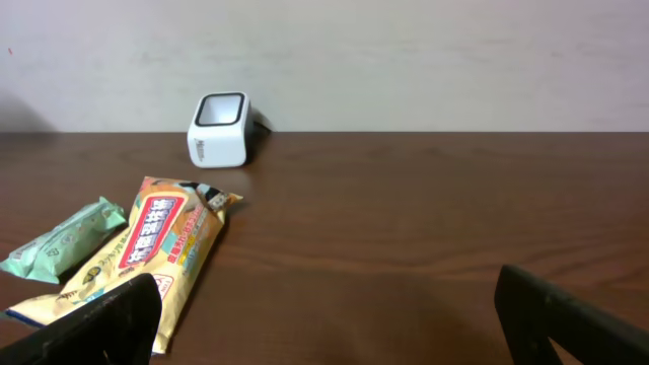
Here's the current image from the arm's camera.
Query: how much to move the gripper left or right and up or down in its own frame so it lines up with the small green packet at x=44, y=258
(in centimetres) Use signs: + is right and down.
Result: (-26.9, 12.7)
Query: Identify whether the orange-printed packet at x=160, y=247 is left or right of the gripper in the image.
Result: left
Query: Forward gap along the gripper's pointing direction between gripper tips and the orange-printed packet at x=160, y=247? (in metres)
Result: 0.176
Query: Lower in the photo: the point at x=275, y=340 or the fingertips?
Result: the point at x=275, y=340
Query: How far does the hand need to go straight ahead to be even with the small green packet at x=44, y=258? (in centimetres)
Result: 18.2
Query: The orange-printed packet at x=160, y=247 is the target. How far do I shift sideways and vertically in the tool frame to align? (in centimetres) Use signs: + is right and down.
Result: (-14.9, 11.0)
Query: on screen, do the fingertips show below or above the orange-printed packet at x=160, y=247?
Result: below
